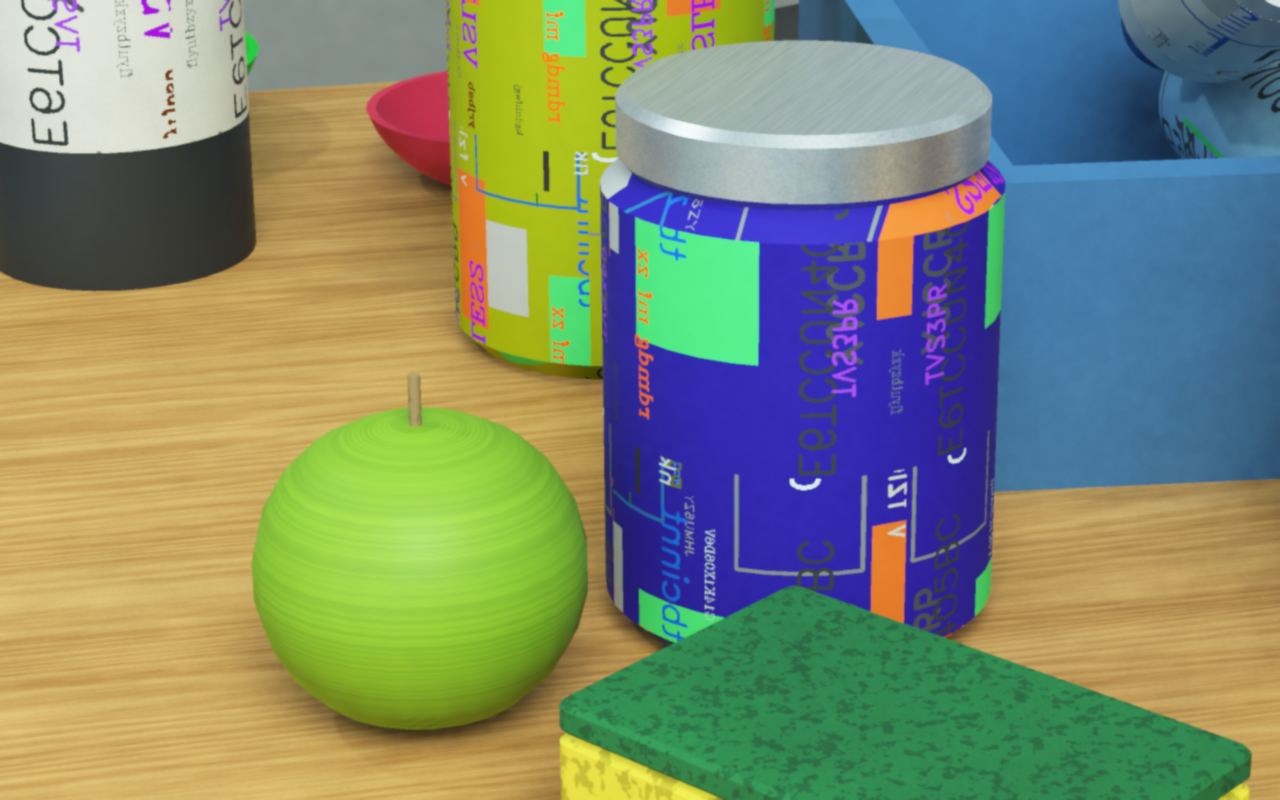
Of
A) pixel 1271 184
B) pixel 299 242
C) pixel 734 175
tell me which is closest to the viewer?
pixel 734 175

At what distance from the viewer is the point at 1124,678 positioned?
61.5 centimetres

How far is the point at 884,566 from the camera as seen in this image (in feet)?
1.986

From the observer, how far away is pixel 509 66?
0.748m

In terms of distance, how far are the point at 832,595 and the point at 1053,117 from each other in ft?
1.195

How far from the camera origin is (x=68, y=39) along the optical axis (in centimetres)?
81.8

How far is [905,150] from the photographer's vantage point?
1.899ft

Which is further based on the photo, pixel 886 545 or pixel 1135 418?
pixel 1135 418

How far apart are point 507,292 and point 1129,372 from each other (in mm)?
165

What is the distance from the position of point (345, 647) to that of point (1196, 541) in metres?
0.211

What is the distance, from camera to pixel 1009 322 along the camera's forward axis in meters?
0.691

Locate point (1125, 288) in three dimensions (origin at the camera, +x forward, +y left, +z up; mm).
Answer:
(691, -111, 25)

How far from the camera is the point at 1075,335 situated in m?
0.694

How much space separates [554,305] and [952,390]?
18.6cm

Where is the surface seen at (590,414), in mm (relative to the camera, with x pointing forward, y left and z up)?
(754, 12, -4)

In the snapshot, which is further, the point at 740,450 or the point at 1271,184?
the point at 1271,184

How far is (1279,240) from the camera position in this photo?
0.690m

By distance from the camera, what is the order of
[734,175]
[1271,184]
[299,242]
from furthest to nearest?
[299,242], [1271,184], [734,175]

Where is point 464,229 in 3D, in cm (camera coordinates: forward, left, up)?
(78.1, 4.5, 4.4)

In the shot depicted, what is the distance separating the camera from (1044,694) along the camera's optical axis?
53.8 cm

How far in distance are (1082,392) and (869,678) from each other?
0.569 feet

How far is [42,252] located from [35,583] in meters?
0.202
